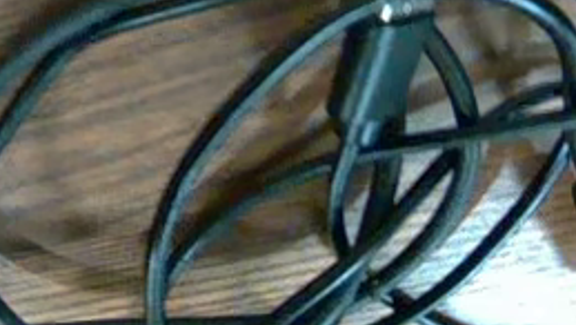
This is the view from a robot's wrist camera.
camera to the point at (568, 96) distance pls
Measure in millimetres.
135 mm

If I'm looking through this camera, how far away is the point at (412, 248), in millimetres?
140 mm

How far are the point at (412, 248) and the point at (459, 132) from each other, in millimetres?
24 mm

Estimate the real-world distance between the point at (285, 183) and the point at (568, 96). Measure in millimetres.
51 mm

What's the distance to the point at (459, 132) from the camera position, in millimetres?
130 mm

